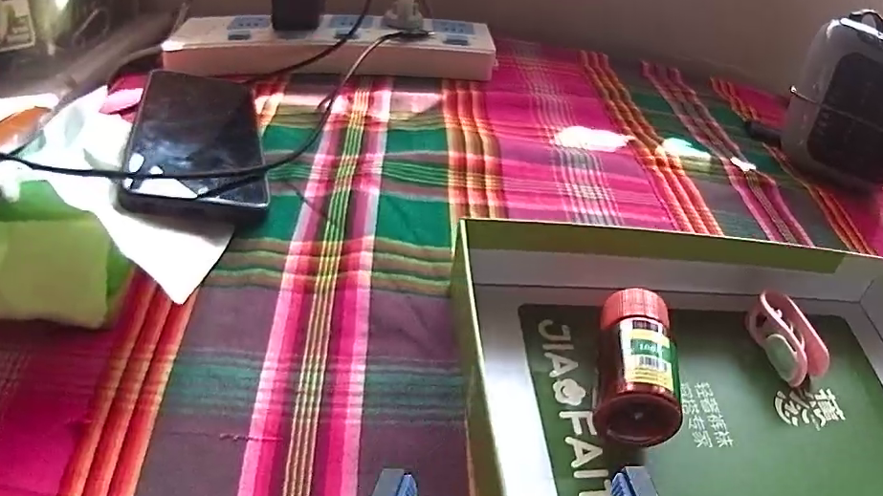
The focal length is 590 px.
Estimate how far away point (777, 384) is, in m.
0.244
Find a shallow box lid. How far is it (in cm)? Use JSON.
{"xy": [847, 262], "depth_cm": 27.7}
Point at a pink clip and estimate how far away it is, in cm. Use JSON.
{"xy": [786, 334], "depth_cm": 24.4}
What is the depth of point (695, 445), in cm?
21.3
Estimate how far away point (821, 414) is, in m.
0.237
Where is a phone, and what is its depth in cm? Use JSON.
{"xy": [193, 150], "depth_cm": 25.8}
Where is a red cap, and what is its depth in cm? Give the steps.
Pixel: (634, 306)
Endpoints: (601, 308), (667, 307)
Size in pixels = √((667 − 601)² + (308 − 307)²) = 66 px
Real size ≈ 2.6 cm
Depth = focal length × real size ÷ size in pixels = 590 × 2.6 ÷ 66 = 23.2 cm
